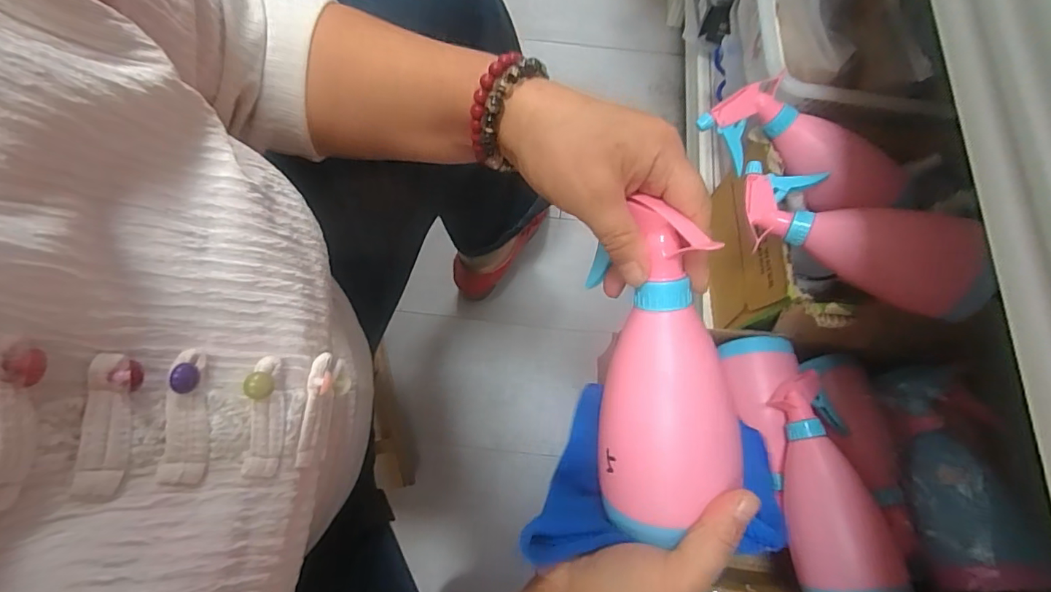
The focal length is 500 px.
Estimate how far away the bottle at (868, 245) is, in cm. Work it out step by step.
Edge pixels: (749, 224), (993, 278)
True size ≈ 21.8 cm
Size in the image = √((993 - 749)² + (278 - 224)²) = 250 px
Depth = focal length × true size / size in the image = 500 × 21.8 / 250 = 43.6 cm
